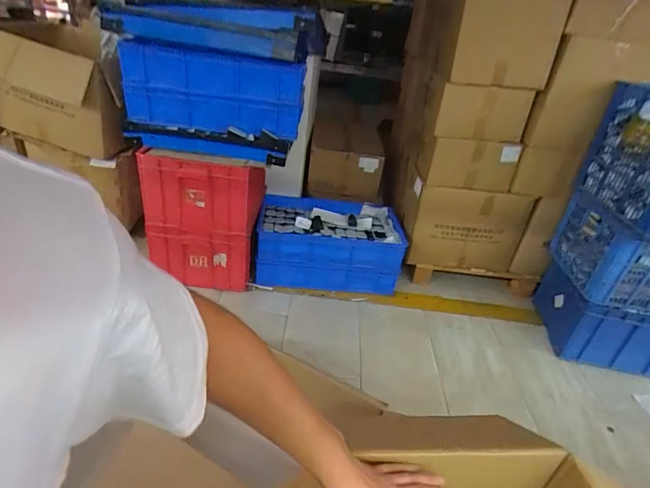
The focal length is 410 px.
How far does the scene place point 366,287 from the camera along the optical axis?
1771mm

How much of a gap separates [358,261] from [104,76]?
3.865 feet

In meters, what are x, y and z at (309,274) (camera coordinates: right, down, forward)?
(-0.067, 0.130, 1.747)

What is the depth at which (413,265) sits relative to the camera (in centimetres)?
187.1

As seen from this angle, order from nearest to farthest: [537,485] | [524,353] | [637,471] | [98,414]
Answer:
[98,414], [537,485], [637,471], [524,353]

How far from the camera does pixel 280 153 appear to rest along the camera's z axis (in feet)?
4.902

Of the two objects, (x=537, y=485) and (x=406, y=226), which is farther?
(x=406, y=226)

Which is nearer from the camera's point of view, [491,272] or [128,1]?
[128,1]

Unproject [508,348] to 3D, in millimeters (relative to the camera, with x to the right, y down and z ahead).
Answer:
(724, 413, 1607)

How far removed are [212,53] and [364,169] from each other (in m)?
0.962

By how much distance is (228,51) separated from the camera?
1271 millimetres

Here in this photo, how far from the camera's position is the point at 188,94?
1.398 metres

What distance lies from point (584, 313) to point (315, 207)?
117.2cm

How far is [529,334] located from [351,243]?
32.20 inches

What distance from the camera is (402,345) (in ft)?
5.479

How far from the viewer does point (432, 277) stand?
189.8cm

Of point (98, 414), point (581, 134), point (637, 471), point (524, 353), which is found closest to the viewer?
point (98, 414)

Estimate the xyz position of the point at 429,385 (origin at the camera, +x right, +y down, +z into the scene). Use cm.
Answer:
(40.3, 54.3, 156.7)

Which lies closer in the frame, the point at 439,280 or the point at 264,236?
the point at 264,236

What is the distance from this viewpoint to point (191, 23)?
4.118 ft

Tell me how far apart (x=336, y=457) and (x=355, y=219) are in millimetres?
1390

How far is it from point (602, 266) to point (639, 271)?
102 mm

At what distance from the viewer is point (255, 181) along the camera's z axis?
1.485 meters
